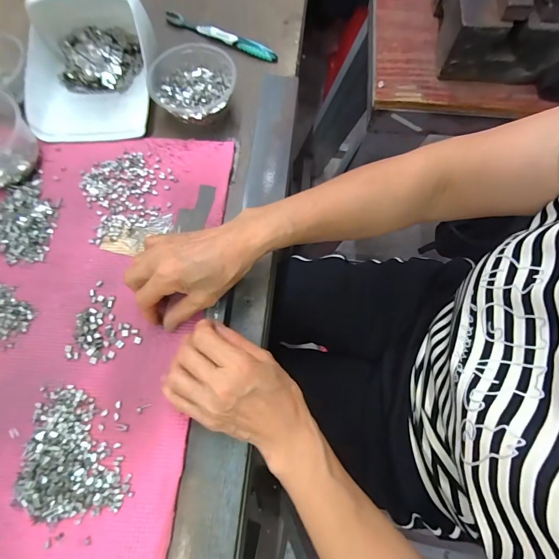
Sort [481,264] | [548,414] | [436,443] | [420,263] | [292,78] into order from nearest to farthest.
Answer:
1. [548,414]
2. [481,264]
3. [436,443]
4. [292,78]
5. [420,263]

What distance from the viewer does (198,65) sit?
0.43 meters

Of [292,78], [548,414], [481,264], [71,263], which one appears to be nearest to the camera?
[548,414]

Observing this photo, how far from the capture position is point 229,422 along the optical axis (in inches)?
10.73

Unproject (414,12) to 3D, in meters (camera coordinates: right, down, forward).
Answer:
(0.224, -0.446, 0.552)

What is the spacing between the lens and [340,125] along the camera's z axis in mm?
934

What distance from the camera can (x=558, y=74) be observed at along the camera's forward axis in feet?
1.55

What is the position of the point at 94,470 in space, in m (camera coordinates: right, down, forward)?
(-0.171, 0.176, 0.305)

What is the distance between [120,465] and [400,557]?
0.824 feet

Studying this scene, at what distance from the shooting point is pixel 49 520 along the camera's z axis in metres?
0.29

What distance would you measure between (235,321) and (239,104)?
0.959 feet

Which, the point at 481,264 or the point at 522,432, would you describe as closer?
the point at 522,432

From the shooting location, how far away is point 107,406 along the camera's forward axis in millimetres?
324

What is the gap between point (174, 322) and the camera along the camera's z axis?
0.33 meters

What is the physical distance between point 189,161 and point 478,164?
1.026ft

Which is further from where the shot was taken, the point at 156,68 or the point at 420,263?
the point at 420,263

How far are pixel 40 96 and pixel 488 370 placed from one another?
1.890ft

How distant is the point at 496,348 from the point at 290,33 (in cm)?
51.0

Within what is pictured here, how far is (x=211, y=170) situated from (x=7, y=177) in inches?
9.28

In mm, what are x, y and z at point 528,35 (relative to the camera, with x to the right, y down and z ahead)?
(330, -322, 438)

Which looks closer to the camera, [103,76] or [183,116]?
[183,116]

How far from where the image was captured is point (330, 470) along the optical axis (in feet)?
0.86

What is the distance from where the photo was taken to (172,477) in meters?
0.31
